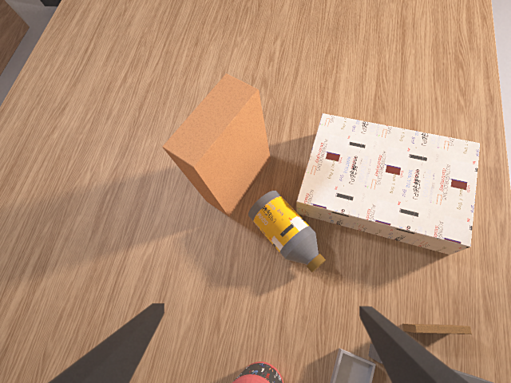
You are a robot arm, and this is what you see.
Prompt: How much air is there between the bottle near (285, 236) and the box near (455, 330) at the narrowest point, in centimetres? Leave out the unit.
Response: 14.4

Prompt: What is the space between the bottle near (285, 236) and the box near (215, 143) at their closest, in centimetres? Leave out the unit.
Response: 3.9

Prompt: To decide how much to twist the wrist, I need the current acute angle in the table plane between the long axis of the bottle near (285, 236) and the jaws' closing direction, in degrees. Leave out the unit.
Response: 50

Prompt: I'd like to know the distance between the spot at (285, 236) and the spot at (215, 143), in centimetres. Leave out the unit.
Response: 18.7

